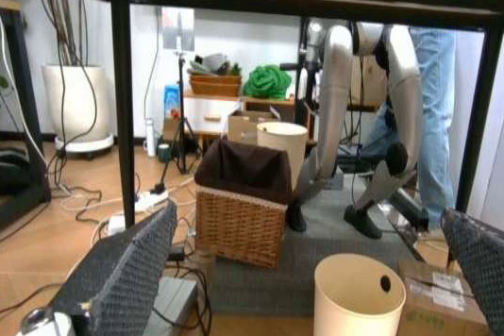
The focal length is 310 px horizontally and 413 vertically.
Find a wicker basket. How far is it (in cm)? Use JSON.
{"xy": [243, 215], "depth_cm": 102.7}
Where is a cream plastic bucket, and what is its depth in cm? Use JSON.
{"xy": [357, 330], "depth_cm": 69.0}
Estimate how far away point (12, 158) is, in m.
1.645
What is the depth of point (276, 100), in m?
2.375
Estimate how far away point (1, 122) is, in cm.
251.5
